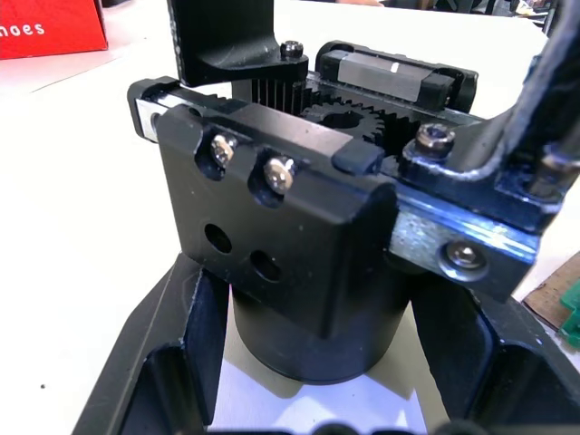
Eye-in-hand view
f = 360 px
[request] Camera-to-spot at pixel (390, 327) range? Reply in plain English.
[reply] The camera is separated from the spot at pixel (390, 327) by 7.7 centimeters.
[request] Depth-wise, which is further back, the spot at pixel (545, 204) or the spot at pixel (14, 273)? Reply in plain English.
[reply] Of the spot at pixel (545, 204) and the spot at pixel (14, 273), the more remote from the camera is the spot at pixel (14, 273).
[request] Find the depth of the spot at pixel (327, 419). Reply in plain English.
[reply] In this image, the depth of the spot at pixel (327, 419) is roughly 8.2 centimeters.
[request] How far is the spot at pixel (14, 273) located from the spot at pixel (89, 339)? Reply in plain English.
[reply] From the spot at pixel (14, 273) to the spot at pixel (89, 339) it is 4.1 centimeters.
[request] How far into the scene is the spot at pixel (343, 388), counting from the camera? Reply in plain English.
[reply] Looking through the camera, the spot at pixel (343, 388) is about 8.8 centimeters away.
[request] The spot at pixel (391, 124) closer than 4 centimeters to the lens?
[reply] No.
